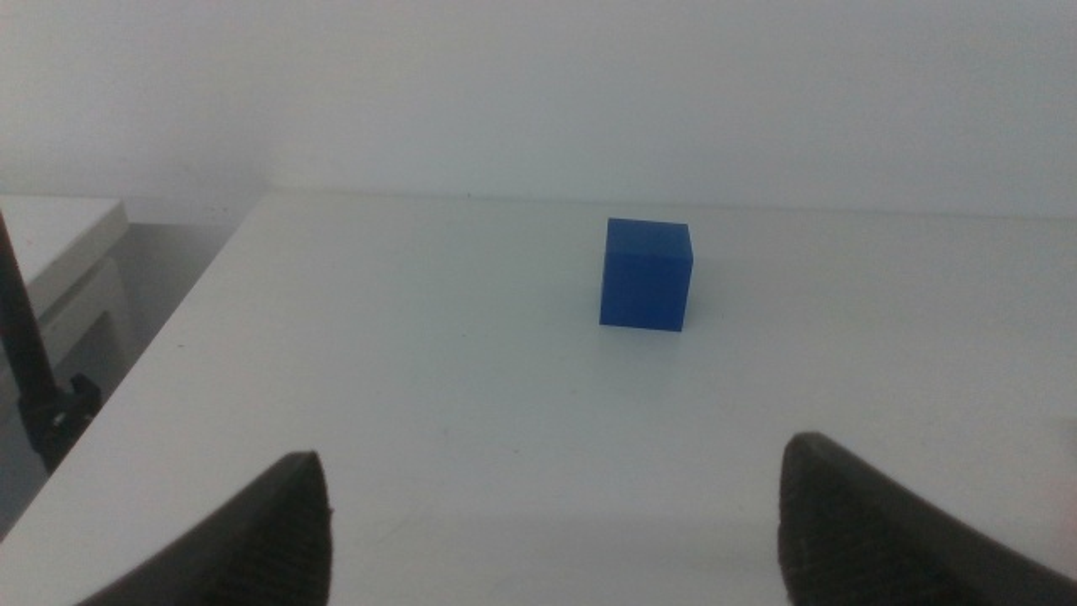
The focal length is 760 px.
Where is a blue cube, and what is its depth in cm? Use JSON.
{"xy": [647, 275], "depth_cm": 44.4}
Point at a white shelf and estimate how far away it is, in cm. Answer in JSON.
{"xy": [58, 253], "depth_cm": 53.8}
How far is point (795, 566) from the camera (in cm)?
11.3
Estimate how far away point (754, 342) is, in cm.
46.1
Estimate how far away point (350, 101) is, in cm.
60.2
